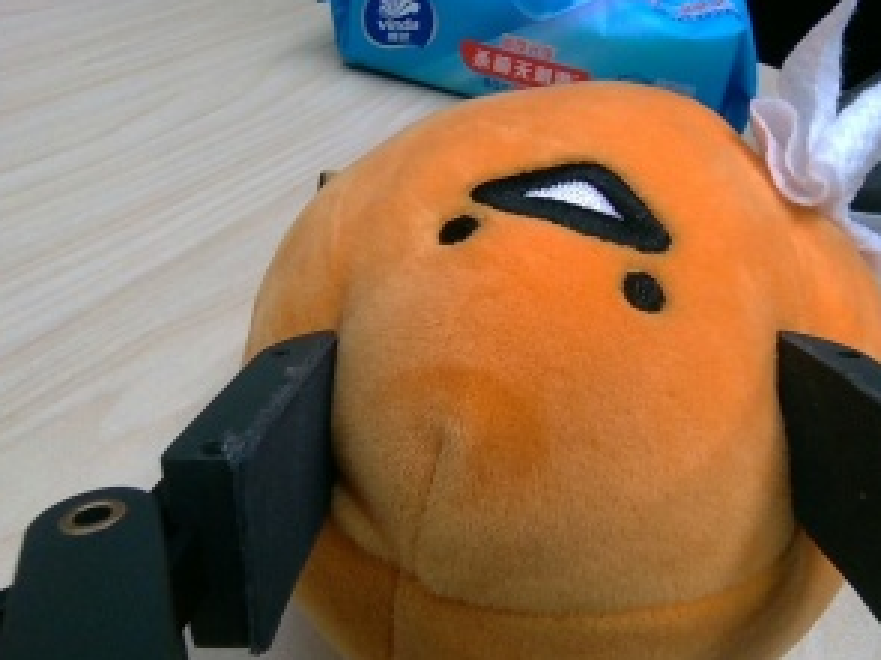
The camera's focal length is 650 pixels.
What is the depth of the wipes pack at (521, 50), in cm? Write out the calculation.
Actual span ~ 19.4 cm
Edges: (341, 50), (754, 50)
Span in the image = 754 - 341 = 413 px
Distance = focal length * actual span / span in the image = 650 * 19.4 / 413 = 30.5 cm
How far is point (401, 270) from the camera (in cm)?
8.1
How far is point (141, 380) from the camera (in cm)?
17.4
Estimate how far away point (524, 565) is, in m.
0.069
